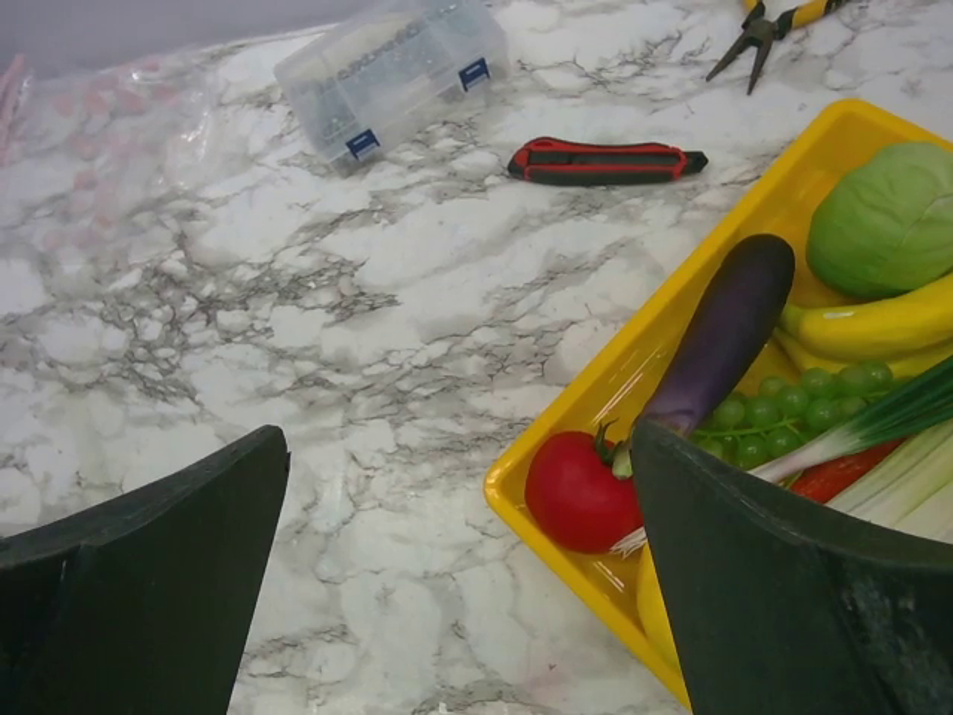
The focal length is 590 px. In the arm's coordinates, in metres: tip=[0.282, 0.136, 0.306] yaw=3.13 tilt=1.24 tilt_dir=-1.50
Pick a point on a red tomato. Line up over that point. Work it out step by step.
Red tomato: pixel (581, 492)
Going straight down, the gripper lands at: (562, 518)
Error right in the image ≈ 0.013 m
Error up in the image ≈ 0.014 m
Image right, in the arm's axes = (cos(yaw), sin(yaw)) = (cos(3.13), sin(3.13)) = (-1.000, 0.012)
Image up, in the arm's axes = (-sin(yaw), cos(yaw)) = (-0.012, -1.000)
Move = error right × image right + error up × image up = 0.013 × (-1.000, 0.012) + 0.014 × (-0.012, -1.000) = (-0.013, -0.014) m
Target = tip + move = (0.282, 0.136) + (-0.013, -0.014) = (0.269, 0.122) m
Length of the move = √((-0.013)² + (-0.014)²) = 0.019 m
Lined up already (within 0.02 m)? 0.019 < 0.02, so yes
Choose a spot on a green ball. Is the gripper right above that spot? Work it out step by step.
Green ball: pixel (886, 221)
Going straight down, the gripper lands at: (562, 518)
Error right in the image ≈ 0.202 m
Error up in the image ≈ 0.158 m
Image right, in the arm's axes = (cos(yaw), sin(yaw)) = (cos(3.13), sin(3.13)) = (-1.000, 0.012)
Image up, in the arm's axes = (-sin(yaw), cos(yaw)) = (-0.012, -1.000)
Move = error right × image right + error up × image up = 0.202 × (-1.000, 0.012) + 0.158 × (-0.012, -1.000) = (-0.204, -0.156) m
Target = tip + move = (0.282, 0.136) + (-0.204, -0.156) = (0.078, -0.020) m
Length of the move = √((-0.204)² + (-0.156)²) = 0.257 m
Lined up (within 0.02 m)? 0.257 ≥ 0.02, so no
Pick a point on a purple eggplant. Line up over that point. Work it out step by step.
Purple eggplant: pixel (722, 335)
Going straight down, the gripper lands at: (562, 518)
Error right in the image ≈ 0.107 m
Error up in the image ≈ 0.107 m
Image right, in the arm's axes = (cos(yaw), sin(yaw)) = (cos(3.13), sin(3.13)) = (-1.000, 0.012)
Image up, in the arm's axes = (-sin(yaw), cos(yaw)) = (-0.012, -1.000)
Move = error right × image right + error up × image up = 0.107 × (-1.000, 0.012) + 0.107 × (-0.012, -1.000) = (-0.108, -0.106) m
Target = tip + move = (0.282, 0.136) + (-0.108, -0.106) = (0.174, 0.030) m
Length of the move = √((-0.108)² + (-0.106)²) = 0.151 m
Lined up already (within 0.02 m)? 0.151 ≥ 0.02, so no
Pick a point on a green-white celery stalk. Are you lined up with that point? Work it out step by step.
Green-white celery stalk: pixel (879, 432)
Going straight down, the gripper lands at: (562, 518)
Error right in the image ≈ 0.182 m
Error up in the image ≈ 0.041 m
Image right, in the arm's axes = (cos(yaw), sin(yaw)) = (cos(3.13), sin(3.13)) = (-1.000, 0.012)
Image up, in the arm's axes = (-sin(yaw), cos(yaw)) = (-0.012, -1.000)
Move = error right × image right + error up × image up = 0.182 × (-1.000, 0.012) + 0.041 × (-0.012, -1.000) = (-0.182, -0.039) m
Target = tip + move = (0.282, 0.136) + (-0.182, -0.039) = (0.100, 0.097) m
Length of the move = √((-0.182)² + (-0.039)²) = 0.186 m
Lined up (within 0.02 m)? 0.186 ≥ 0.02, so no
